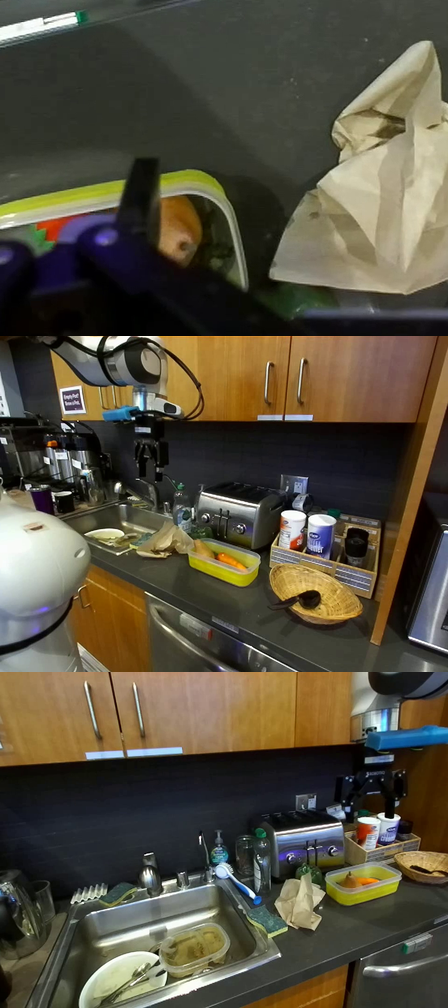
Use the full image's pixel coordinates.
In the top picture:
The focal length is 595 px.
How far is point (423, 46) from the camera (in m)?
0.421
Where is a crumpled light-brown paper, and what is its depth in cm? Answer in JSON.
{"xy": [392, 208], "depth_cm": 41.2}
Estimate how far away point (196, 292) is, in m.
0.092
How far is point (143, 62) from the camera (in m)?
0.462
